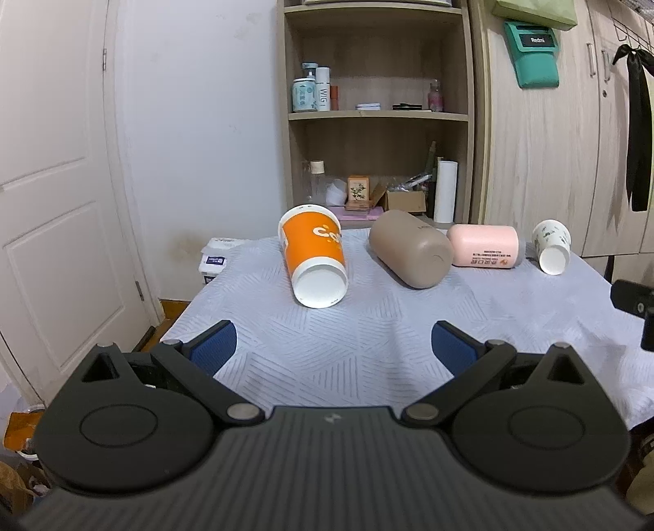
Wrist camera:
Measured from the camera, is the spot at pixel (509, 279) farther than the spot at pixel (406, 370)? Yes.
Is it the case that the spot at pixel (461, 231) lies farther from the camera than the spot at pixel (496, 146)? No.
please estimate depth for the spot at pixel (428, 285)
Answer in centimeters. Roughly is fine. Close to 35 centimeters.
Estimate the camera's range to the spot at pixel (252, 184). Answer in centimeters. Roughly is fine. 115 centimeters or so.
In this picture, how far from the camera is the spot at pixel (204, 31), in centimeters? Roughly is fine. I'd estimate 90 centimeters.
